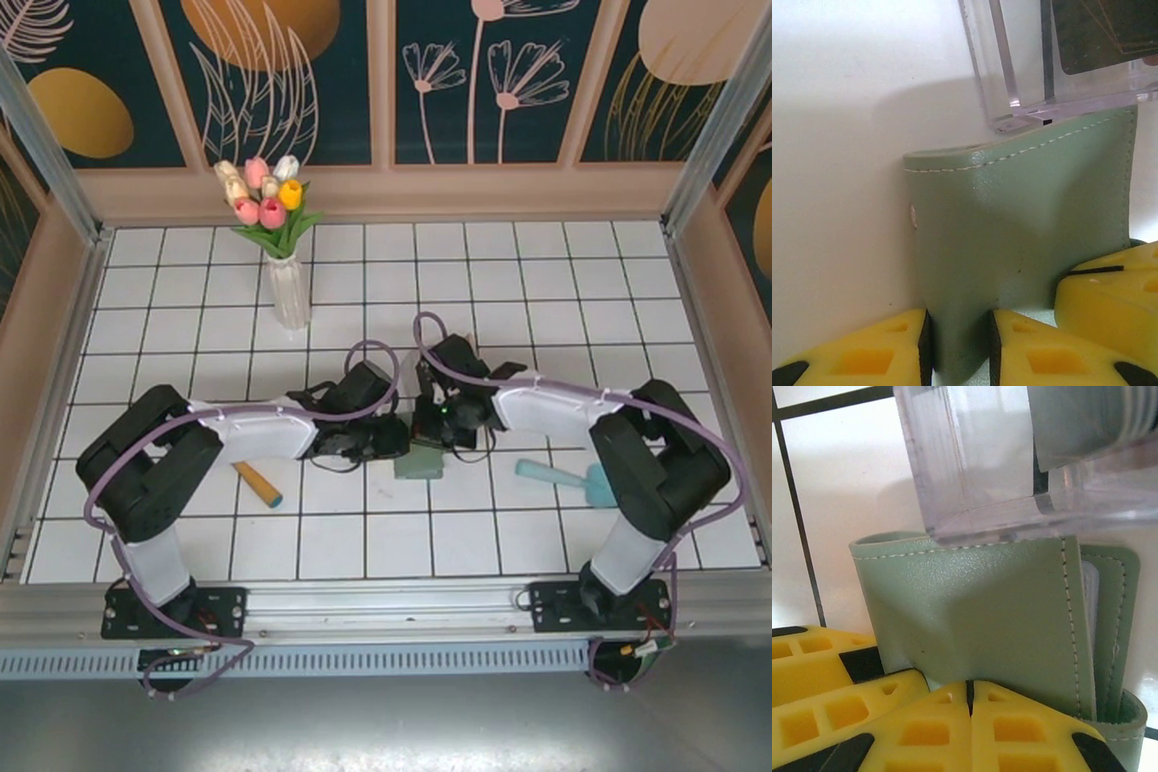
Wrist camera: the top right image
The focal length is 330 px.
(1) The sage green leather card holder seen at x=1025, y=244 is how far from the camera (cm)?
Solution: 9 centimetres
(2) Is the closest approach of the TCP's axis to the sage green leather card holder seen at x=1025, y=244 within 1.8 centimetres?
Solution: no
